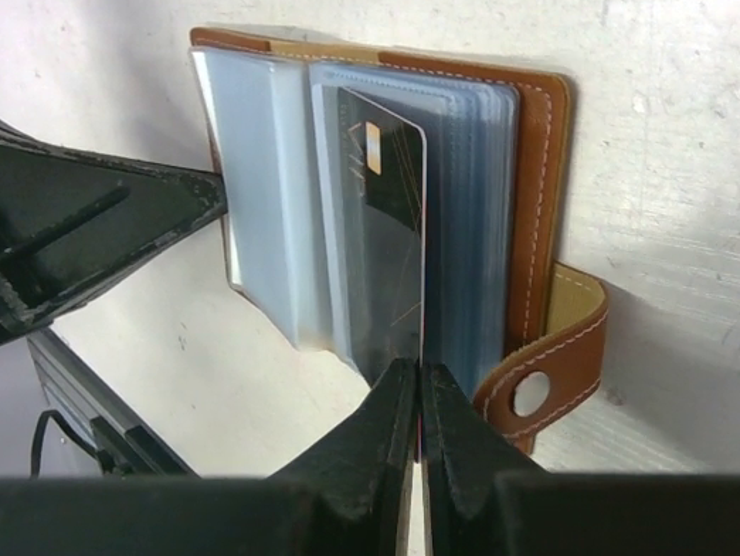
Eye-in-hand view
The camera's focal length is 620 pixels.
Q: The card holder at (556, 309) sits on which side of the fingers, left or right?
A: right
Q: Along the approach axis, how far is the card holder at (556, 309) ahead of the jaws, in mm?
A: 10
